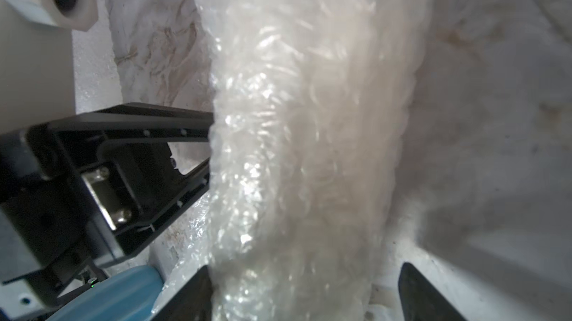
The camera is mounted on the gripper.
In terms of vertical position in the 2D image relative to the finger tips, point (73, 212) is further up.
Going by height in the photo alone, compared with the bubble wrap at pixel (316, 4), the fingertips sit lower.
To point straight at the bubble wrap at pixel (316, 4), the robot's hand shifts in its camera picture up.
